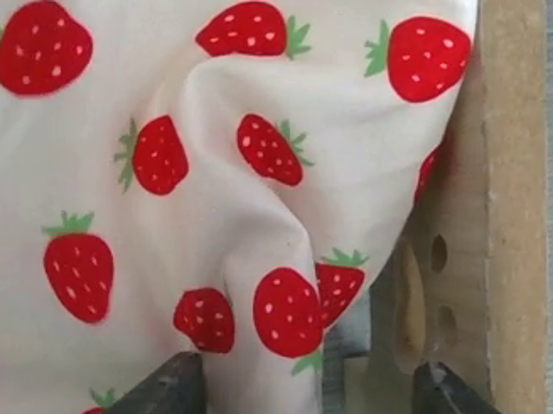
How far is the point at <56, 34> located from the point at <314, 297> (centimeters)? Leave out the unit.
7
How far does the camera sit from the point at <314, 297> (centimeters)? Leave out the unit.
13
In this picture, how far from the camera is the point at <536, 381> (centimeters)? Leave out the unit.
14
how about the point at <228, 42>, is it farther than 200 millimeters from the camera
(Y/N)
N
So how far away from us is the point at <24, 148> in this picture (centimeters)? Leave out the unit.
15
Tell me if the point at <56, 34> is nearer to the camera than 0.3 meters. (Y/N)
Y
